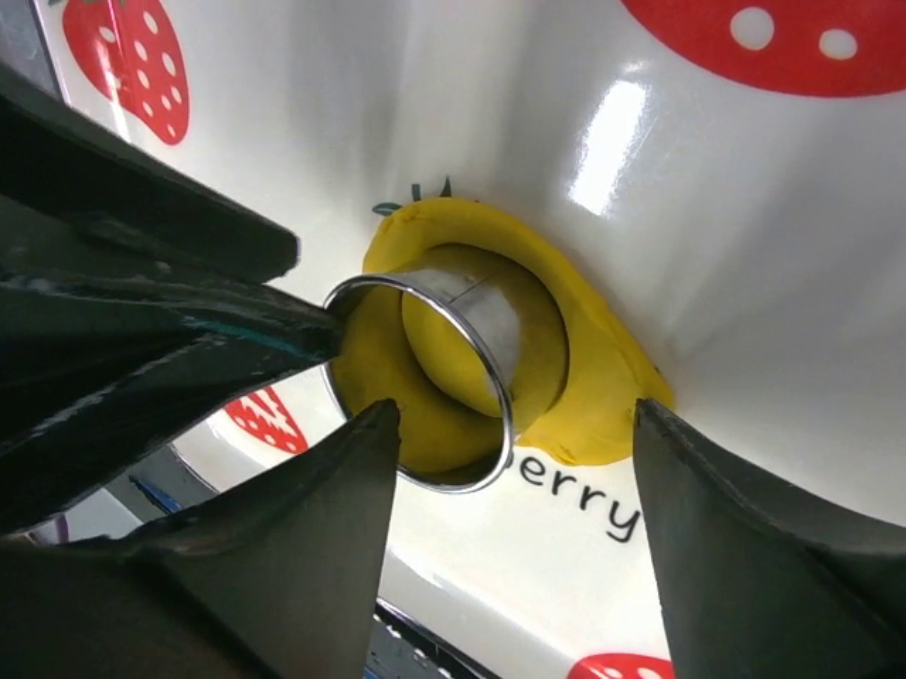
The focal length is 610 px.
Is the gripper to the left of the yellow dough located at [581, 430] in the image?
Yes.

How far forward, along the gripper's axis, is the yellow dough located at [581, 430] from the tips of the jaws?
0.007 m.

